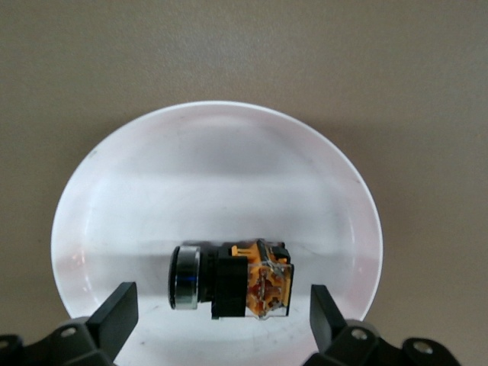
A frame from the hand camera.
Sideways adjustment for the pale pink plate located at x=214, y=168? (in centimeters)
0.7 centimeters left.
How far left or right of the fingertips is the orange switch? (in centimeters)
0.4 centimeters right.
How much does the wrist need to advance for the fingertips to be even with the pale pink plate? (in centimeters)
1.3 centimeters.
As the gripper's camera sees it, which way, up or down, to aim at the pale pink plate?
Up.
